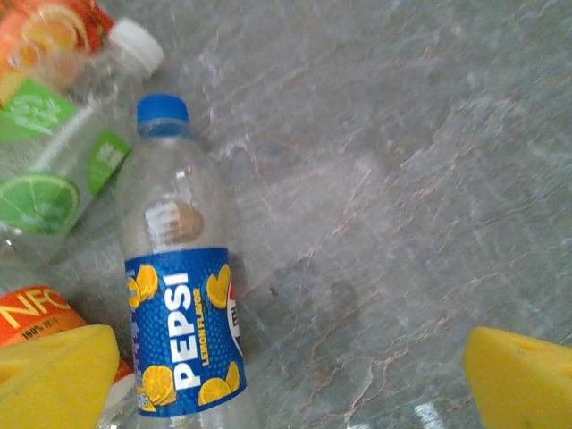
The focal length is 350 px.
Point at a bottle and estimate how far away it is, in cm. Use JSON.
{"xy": [172, 200], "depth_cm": 19.3}
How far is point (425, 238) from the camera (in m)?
0.23
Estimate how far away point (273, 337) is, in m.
0.22
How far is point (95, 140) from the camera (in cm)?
20.0
